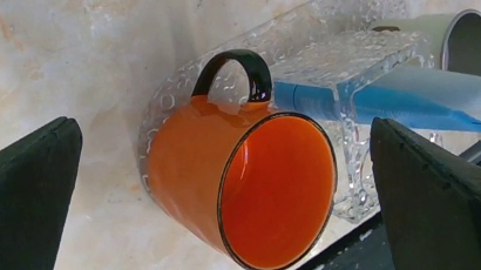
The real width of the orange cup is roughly 10.9cm.
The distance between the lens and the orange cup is 32.1cm.
